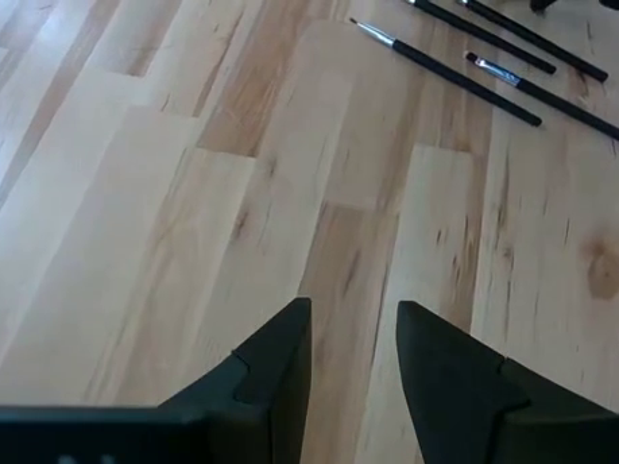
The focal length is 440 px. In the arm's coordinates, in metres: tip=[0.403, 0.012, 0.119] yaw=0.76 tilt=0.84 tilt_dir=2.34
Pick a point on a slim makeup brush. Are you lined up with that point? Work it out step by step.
Slim makeup brush: at (398, 46)
Going straight down, the gripper lands at: (348, 396)
Offset right in the picture ≈ 0.039 m
Offset up in the picture ≈ 0.217 m
Picture right, in the arm's axes = (cos(yaw), sin(yaw)) = (cos(0.76), sin(0.76)) = (0.725, 0.689)
Picture up, in the arm's axes = (-sin(yaw), cos(yaw)) = (-0.689, 0.725)
Move = offset right · picture right + offset up · picture up = 0.039 · (0.725, 0.689) + 0.217 · (-0.689, 0.725) = (-0.121, 0.184) m
New position = tip + move = (0.403, 0.012) + (-0.121, 0.184) = (0.282, 0.196) m
Distance to move = √((-0.121)² + 0.184²) = 0.220 m
Lined up (within 0.02 m)? 0.220 ≥ 0.02, so no
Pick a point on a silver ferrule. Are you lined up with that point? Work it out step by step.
Silver ferrule: at (375, 33)
Going straight down, the gripper lands at: (348, 396)
Offset right in the picture ≈ 0.025 m
Offset up in the picture ≈ 0.230 m
Picture right, in the arm's axes = (cos(yaw), sin(yaw)) = (cos(0.76), sin(0.76)) = (0.725, 0.689)
Picture up, in the arm's axes = (-sin(yaw), cos(yaw)) = (-0.689, 0.725)
Move = offset right · picture right + offset up · picture up = 0.025 · (0.725, 0.689) + 0.230 · (-0.689, 0.725) = (-0.140, 0.184) m
New position = tip + move = (0.403, 0.012) + (-0.140, 0.184) = (0.263, 0.196) m
Distance to move = √((-0.140)² + 0.184²) = 0.231 m
Lined up (within 0.02 m)? 0.231 ≥ 0.02, so no
